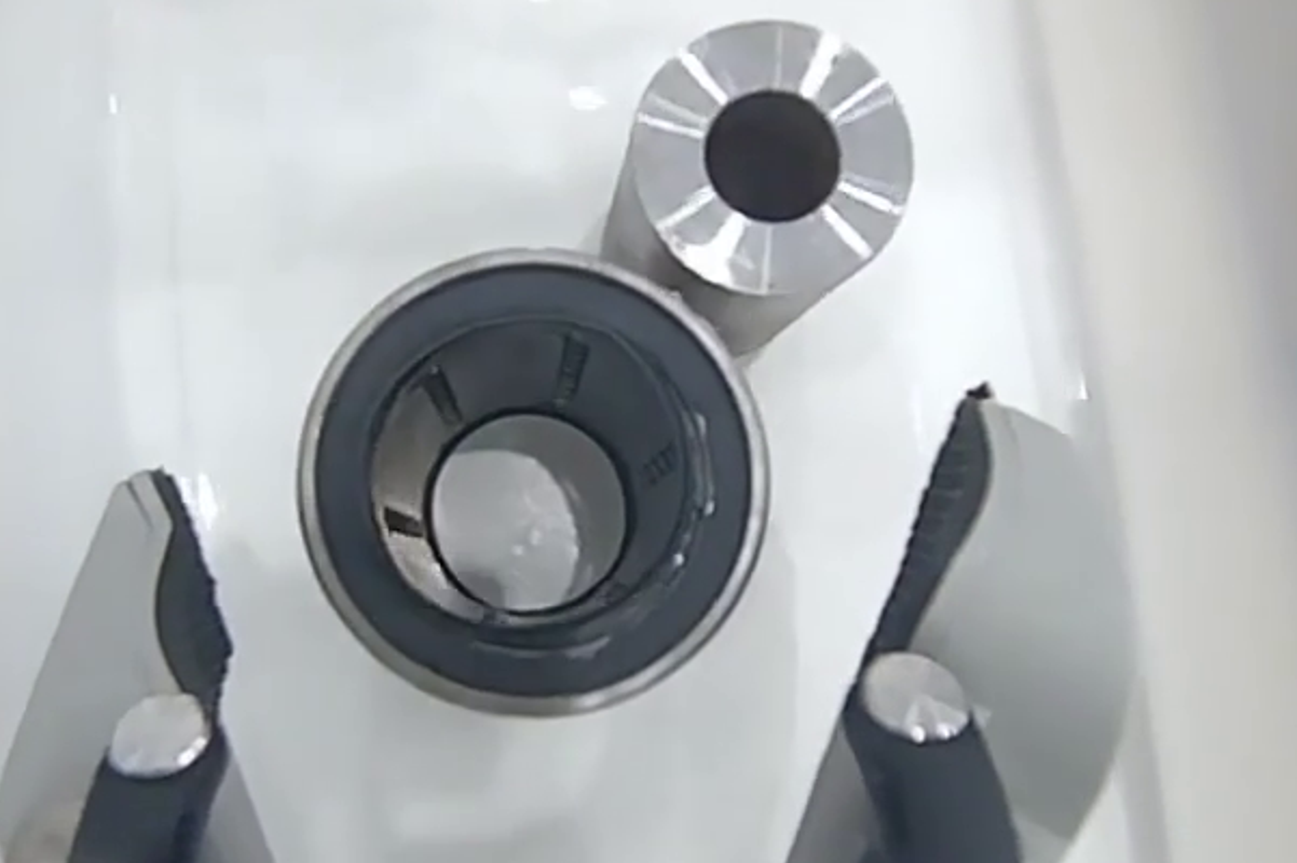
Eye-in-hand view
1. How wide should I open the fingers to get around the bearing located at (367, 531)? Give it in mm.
50 millimetres
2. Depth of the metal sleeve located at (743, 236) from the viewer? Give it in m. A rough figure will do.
0.14 metres
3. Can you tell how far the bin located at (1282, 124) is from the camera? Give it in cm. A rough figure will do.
14 centimetres
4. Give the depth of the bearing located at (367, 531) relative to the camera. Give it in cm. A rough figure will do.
11 centimetres
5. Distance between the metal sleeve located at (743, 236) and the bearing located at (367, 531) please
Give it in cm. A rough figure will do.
6 centimetres
